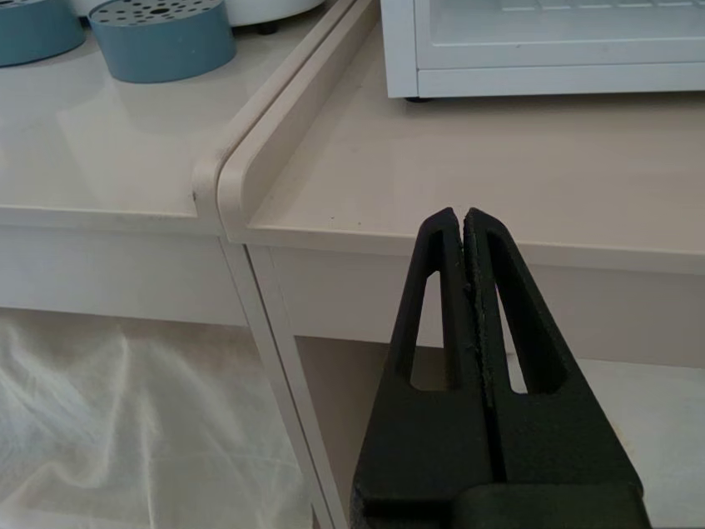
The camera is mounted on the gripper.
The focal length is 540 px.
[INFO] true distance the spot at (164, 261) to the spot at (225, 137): 0.089 m
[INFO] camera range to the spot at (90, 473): 0.729 m
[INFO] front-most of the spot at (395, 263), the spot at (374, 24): The spot at (395, 263)
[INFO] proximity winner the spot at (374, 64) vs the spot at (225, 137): The spot at (225, 137)
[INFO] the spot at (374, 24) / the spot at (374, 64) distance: 0.104 m
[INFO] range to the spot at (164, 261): 0.359 m
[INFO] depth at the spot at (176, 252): 0.352 m
